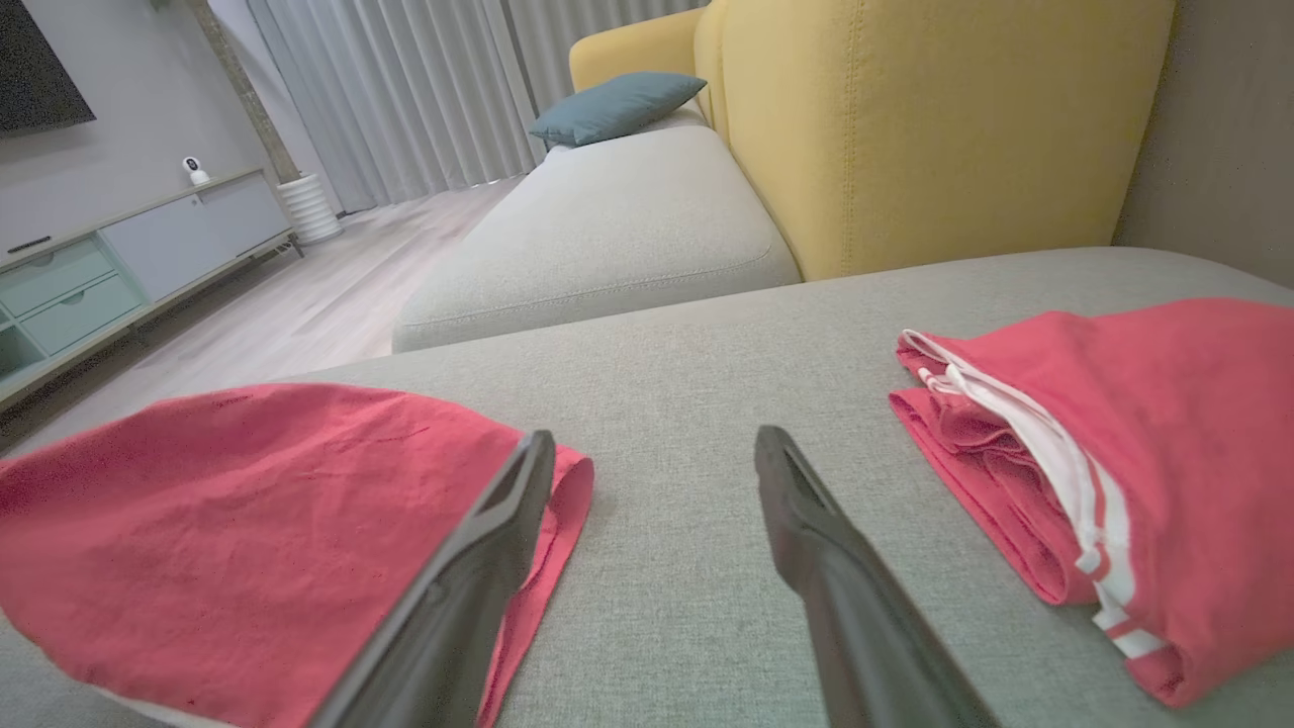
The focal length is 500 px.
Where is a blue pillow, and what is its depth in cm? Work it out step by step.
Position in the image: (599, 114)
Endpoints: (542, 138), (693, 77)
Span in pixels = sqrt((693 - 542)^2 + (138 - 77)^2) = 163 px
True span: about 53.9 cm
Depth = focal length * true span / span in pixels = 500 * 53.9 / 163 = 165.3 cm
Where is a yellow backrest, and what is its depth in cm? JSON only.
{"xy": [927, 122], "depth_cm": 44.4}
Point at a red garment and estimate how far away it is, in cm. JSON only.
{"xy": [226, 527], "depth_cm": 20.7}
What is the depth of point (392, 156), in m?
3.531
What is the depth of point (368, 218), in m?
3.378
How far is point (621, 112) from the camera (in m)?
1.518
